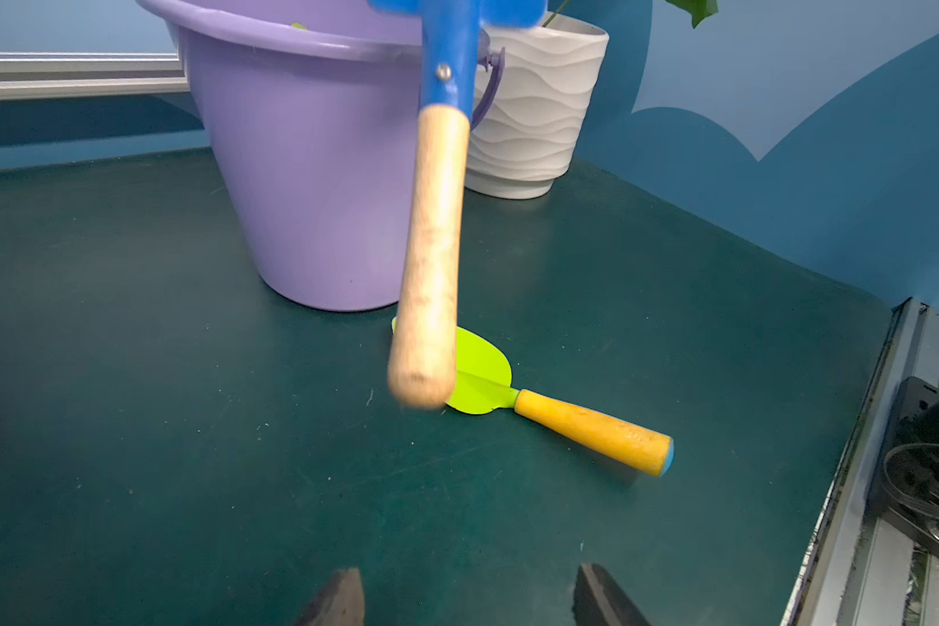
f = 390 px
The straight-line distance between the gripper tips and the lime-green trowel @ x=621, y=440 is 16.9 centimetres.
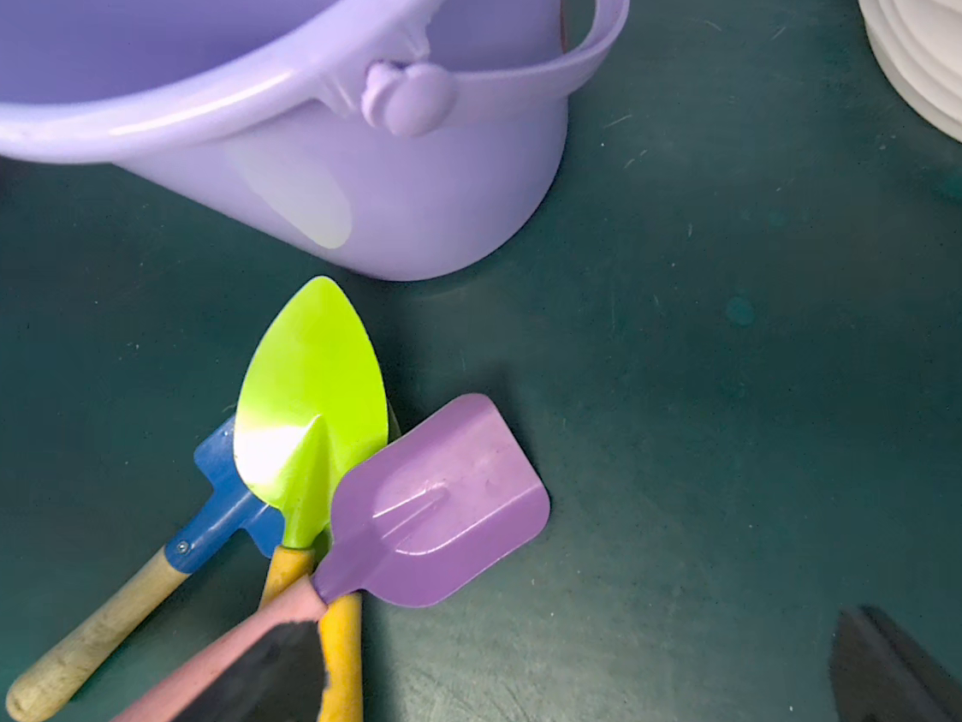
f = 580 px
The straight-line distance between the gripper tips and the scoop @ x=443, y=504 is 17.5 centimetres.
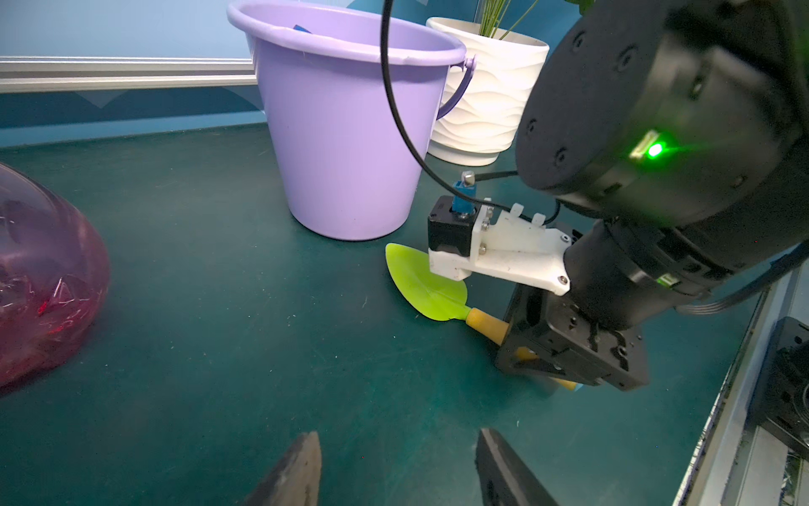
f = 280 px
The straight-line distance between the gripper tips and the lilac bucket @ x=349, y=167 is 21.8 centimetres.
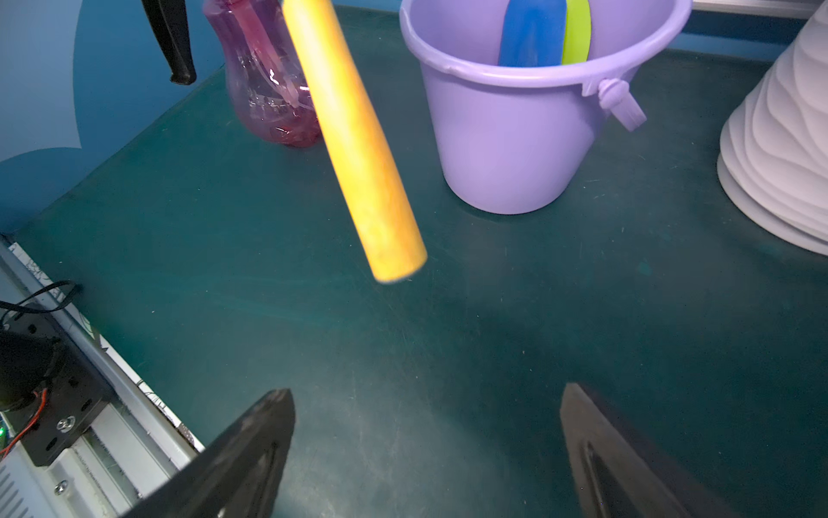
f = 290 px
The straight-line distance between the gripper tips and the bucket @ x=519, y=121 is 19.9 centimetres.
